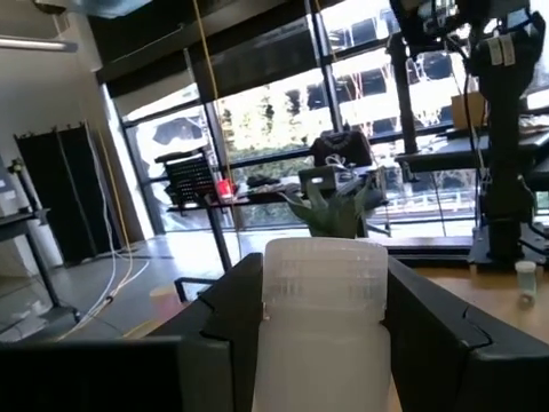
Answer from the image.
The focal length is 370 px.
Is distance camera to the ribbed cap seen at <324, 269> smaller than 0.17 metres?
yes
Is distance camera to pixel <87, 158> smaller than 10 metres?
yes
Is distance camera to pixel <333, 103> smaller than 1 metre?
no
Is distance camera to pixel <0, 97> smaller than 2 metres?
no
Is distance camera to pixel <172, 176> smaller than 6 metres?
yes
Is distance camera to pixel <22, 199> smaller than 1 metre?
no
